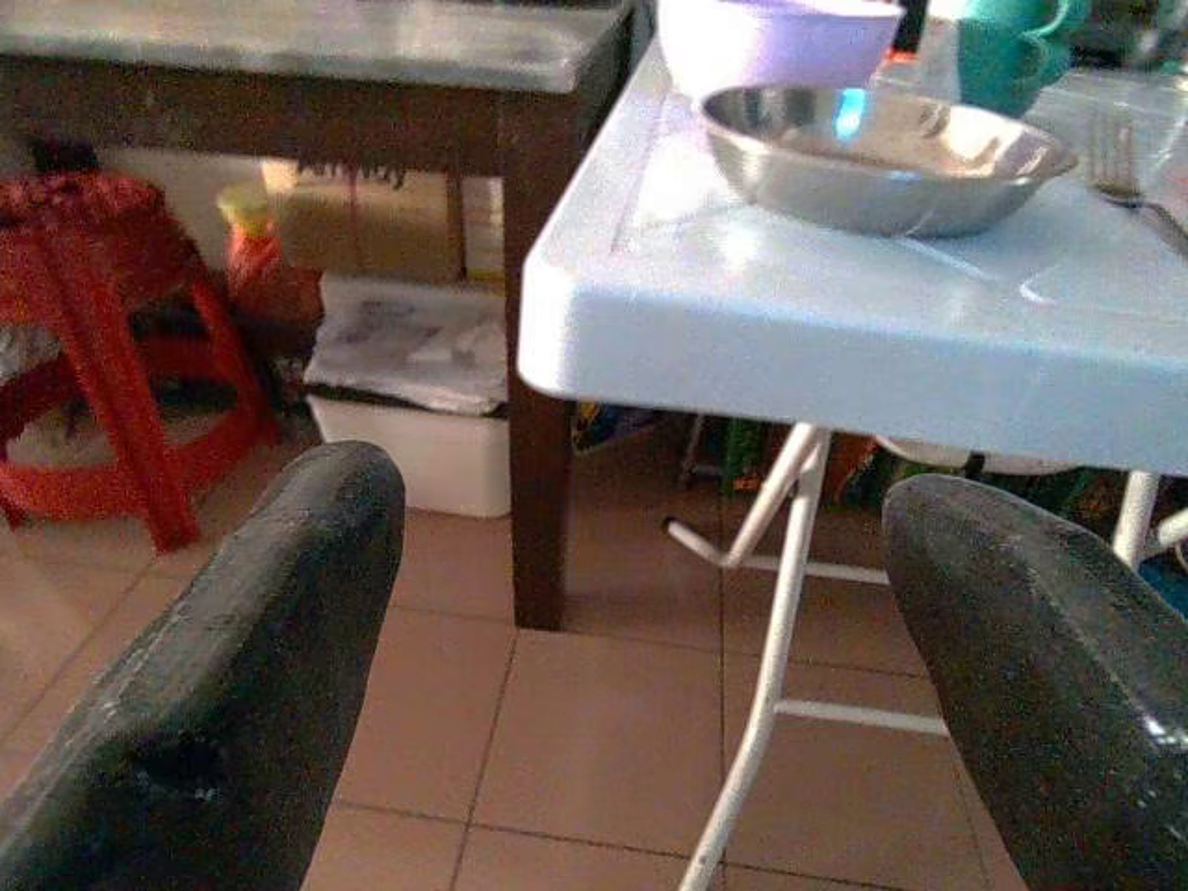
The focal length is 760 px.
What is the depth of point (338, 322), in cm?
113.4
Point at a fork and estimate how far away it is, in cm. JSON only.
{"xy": [1110, 171], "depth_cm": 37.2}
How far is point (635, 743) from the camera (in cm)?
88.9
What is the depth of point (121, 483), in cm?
102.9
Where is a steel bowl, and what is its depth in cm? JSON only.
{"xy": [789, 166], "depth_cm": 28.1}
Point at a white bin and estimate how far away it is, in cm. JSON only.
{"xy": [472, 474], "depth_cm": 111.3}
